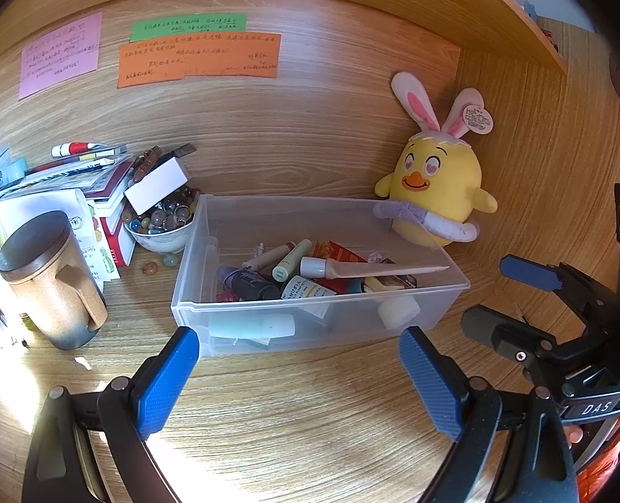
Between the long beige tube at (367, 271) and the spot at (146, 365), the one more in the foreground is the spot at (146, 365).
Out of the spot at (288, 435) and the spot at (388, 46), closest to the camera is the spot at (288, 435).
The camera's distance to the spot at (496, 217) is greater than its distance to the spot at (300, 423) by 164 millimeters.
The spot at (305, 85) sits 302 millimeters from the camera.
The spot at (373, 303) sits 196 millimeters from the camera.
